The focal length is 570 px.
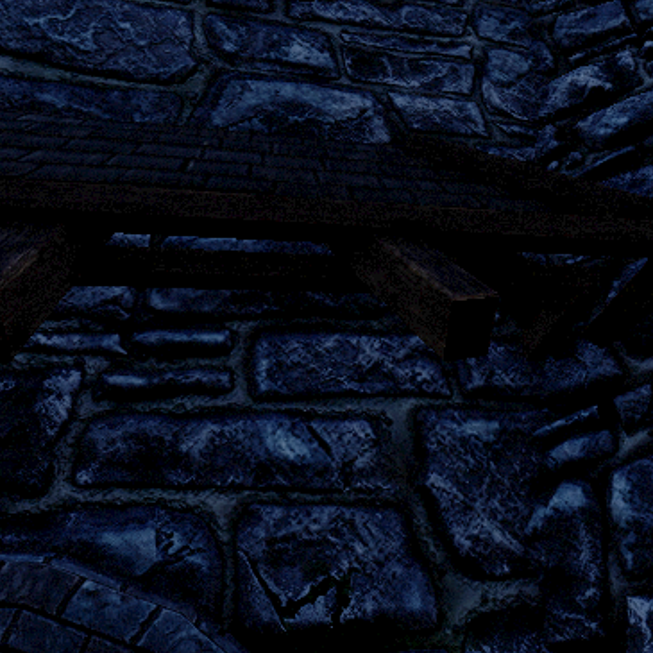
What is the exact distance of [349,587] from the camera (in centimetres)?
229

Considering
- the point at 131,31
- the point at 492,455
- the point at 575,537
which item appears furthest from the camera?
the point at 131,31

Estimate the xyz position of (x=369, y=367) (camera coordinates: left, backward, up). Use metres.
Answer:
(-0.23, -2.80, -0.21)

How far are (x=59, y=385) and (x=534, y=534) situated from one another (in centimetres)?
217

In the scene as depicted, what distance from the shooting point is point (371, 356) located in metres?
2.83

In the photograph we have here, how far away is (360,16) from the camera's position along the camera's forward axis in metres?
4.24

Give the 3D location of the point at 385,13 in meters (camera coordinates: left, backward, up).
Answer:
(-0.47, -4.30, 2.31)

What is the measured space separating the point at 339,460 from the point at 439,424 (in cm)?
51

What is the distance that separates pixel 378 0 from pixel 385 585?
160 inches

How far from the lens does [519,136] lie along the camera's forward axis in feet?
12.3

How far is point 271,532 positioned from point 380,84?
9.66 ft

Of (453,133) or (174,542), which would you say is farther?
(453,133)

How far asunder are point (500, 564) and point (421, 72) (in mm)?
3246

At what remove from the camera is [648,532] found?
6.87ft

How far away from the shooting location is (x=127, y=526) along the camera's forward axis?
2.38m

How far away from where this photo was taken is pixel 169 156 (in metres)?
2.71

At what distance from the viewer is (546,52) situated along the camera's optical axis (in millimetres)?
4194

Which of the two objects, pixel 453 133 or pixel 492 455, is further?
pixel 453 133

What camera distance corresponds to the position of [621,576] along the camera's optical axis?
2112 mm

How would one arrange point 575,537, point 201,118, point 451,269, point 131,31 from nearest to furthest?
1. point 451,269
2. point 575,537
3. point 201,118
4. point 131,31

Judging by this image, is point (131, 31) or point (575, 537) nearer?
point (575, 537)

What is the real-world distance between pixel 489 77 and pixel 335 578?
3.50 meters

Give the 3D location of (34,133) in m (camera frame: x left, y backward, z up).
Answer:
(1.30, -2.90, 0.88)
